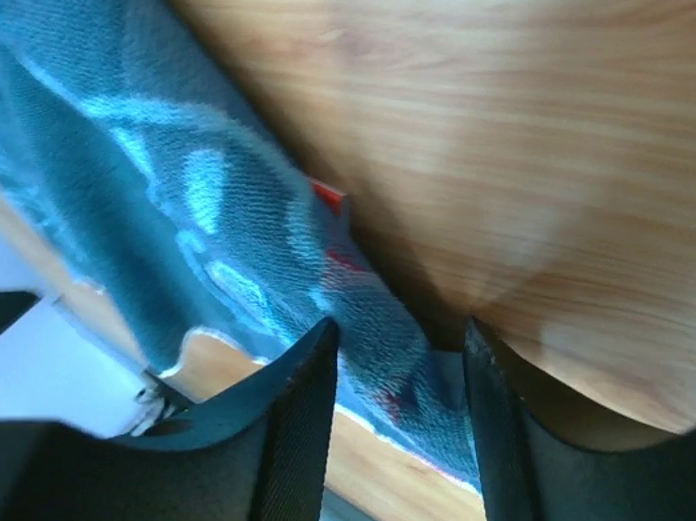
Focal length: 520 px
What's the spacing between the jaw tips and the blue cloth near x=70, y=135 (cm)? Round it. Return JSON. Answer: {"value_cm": 14}
